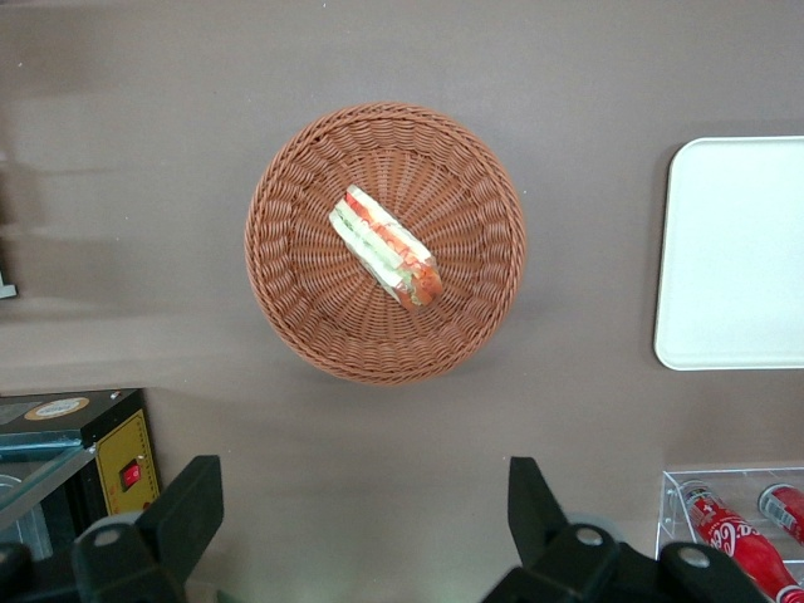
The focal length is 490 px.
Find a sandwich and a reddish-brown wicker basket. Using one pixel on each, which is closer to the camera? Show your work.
Sandwich: pixel (383, 248), depth ≈ 45.9 cm
Reddish-brown wicker basket: pixel (290, 308), depth ≈ 54.6 cm
Compare the depths: 45.9 < 54.6
Answer: sandwich
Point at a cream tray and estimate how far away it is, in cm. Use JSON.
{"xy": [735, 251], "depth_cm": 55.8}
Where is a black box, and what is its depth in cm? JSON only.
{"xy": [88, 440], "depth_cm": 48.8}
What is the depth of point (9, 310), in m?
0.583
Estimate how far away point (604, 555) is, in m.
0.098
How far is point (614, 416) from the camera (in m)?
0.603
